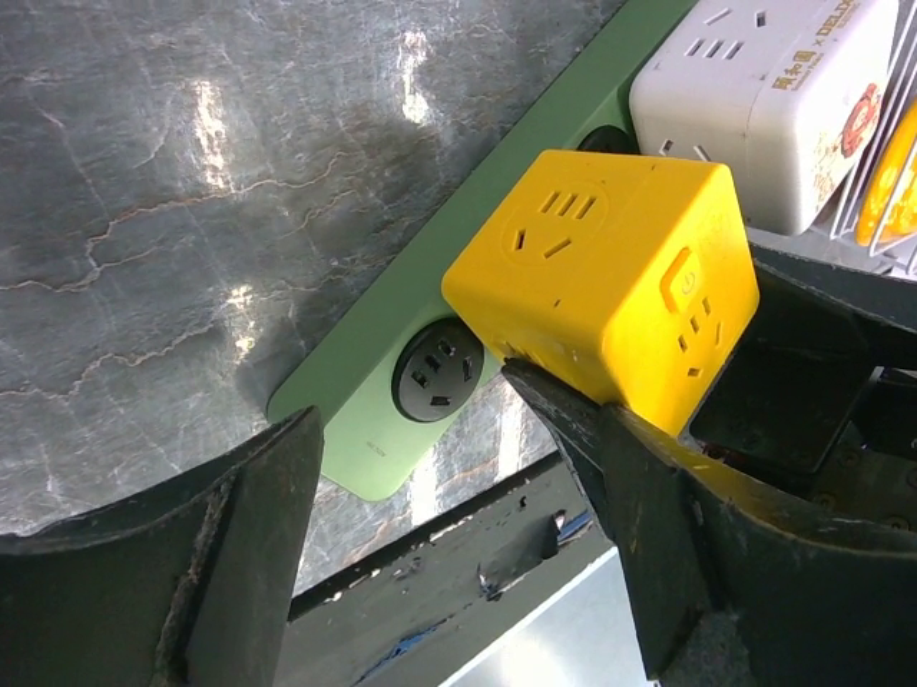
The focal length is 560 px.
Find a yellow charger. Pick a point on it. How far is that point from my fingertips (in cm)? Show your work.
Where the fingertips would meet: at (460, 415), depth ≈ 14.9 cm
Yellow charger: at (606, 275), depth ≈ 12.9 cm
Ahead = object depth − fingertip depth = 12.9 − 14.9 = -2.0 cm
Right of the fingertips ≈ 3.4 cm
Down from the fingertips ≈ -3.5 cm
Straight-line distance = √(ahead² + right² + down²) = √((-2.0)² + 3.4² + (-3.5)²) = 5.3 cm
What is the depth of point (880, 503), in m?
0.15
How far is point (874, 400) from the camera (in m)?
0.17
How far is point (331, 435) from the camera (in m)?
0.17
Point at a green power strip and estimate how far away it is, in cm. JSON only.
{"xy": [374, 447], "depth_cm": 17.8}
